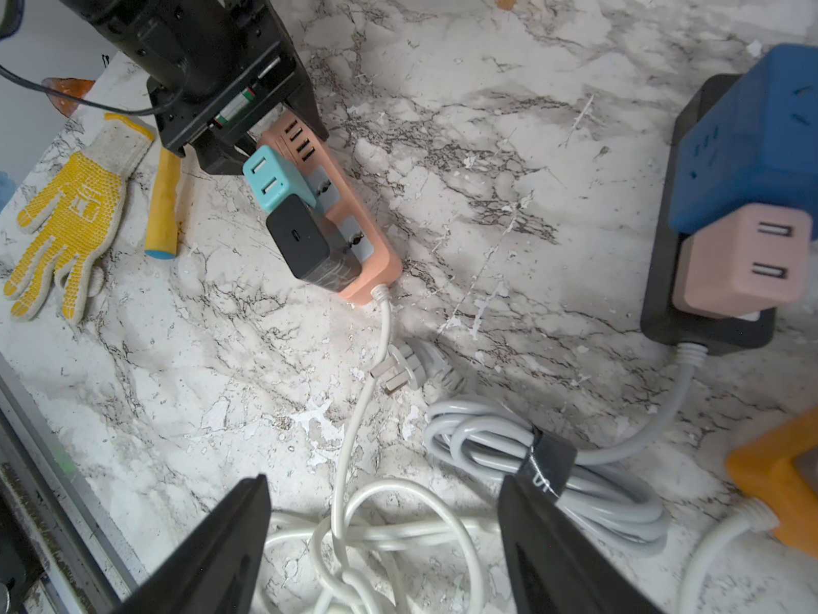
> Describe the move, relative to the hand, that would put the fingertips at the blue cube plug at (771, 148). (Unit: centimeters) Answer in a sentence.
16.8 centimetres right, 7.8 centimetres up and 9.7 centimetres forward to get there.
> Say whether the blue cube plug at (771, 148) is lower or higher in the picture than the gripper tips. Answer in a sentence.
The blue cube plug at (771, 148) is higher in the picture.
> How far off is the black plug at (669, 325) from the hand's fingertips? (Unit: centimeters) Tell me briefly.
Roughly 20.0 centimetres.
